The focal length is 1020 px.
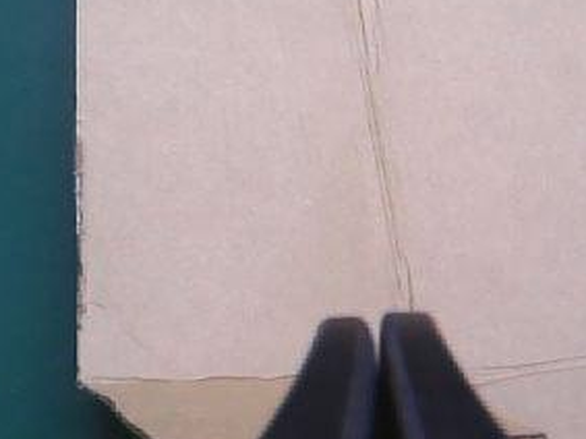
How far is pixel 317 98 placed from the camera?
1.110 feet

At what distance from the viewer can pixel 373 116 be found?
1.104 feet

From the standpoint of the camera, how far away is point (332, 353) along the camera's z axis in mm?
106

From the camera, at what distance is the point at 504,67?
347 mm

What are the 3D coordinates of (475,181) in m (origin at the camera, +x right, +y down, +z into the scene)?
(0.059, -0.012, 0.328)

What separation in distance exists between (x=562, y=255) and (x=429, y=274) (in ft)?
0.140

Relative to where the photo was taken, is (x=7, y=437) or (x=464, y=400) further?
(x=7, y=437)

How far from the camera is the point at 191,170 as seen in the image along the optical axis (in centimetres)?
32.4

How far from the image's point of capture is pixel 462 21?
355 millimetres

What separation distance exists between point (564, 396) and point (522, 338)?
0.066 feet

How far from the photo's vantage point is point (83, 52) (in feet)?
1.118

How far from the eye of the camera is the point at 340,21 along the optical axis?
353mm

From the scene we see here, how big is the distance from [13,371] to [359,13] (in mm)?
162

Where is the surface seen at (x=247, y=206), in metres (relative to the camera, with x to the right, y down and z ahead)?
(-0.014, -0.004, 0.319)

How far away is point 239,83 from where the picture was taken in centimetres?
33.9

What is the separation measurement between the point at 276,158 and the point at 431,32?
0.075 meters

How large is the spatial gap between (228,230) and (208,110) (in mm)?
44

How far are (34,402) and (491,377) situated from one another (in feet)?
0.422

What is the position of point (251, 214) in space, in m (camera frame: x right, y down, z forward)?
(-0.013, -0.002, 0.319)

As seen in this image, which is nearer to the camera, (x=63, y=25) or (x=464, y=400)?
(x=464, y=400)

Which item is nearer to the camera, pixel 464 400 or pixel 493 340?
pixel 464 400
